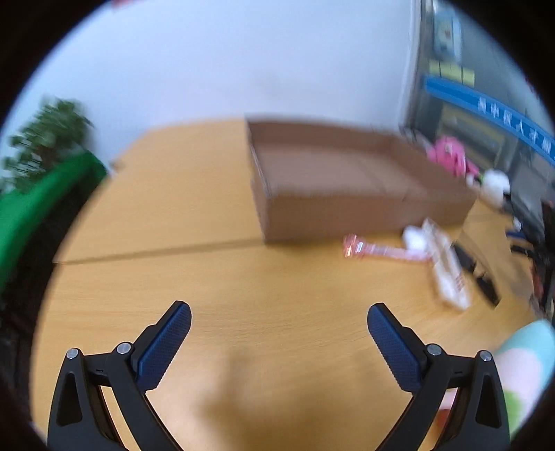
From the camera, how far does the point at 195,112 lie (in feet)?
2.378

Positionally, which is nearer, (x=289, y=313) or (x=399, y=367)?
(x=399, y=367)

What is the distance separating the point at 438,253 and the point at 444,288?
0.223 ft

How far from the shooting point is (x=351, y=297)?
0.222 metres

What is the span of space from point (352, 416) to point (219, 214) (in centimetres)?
30.0

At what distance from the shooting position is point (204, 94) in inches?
26.95

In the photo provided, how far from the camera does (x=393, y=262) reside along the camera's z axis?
0.860 ft

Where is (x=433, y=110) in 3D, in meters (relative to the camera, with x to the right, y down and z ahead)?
(0.845, -0.705, 0.784)

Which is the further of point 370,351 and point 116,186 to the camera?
point 116,186

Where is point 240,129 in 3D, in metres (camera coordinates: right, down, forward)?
(-0.132, -0.368, 0.646)

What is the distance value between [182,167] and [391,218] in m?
0.422

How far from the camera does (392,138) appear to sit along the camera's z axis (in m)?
0.504

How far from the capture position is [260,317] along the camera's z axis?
200 mm

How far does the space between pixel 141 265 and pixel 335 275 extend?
0.241 m

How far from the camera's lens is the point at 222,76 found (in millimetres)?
649

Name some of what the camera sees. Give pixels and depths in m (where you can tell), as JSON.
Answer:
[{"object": "wooden table", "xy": [242, 295], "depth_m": 0.217}, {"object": "white earbud case", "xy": [414, 238], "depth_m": 0.274}, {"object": "shallow brown cardboard box", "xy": [347, 194], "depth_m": 0.222}, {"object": "clear phone case", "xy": [447, 273]}, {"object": "pastel plush", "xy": [520, 367]}, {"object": "pink pen", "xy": [381, 250], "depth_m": 0.272}]

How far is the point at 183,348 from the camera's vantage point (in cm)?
16.7

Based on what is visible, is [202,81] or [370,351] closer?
[370,351]
